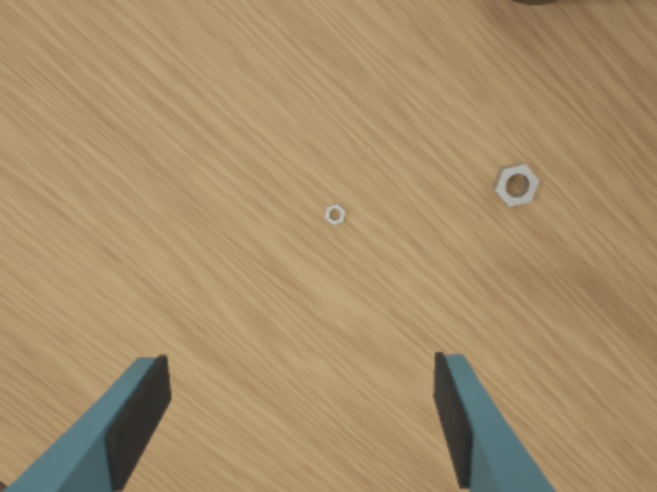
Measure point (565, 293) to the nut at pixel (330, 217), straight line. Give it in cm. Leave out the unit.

13.6

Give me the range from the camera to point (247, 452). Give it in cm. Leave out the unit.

38.4

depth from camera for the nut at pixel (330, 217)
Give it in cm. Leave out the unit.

34.2

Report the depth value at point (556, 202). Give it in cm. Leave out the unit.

34.1

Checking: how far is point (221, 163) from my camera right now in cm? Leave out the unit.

34.2

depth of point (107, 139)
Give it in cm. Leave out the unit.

34.1

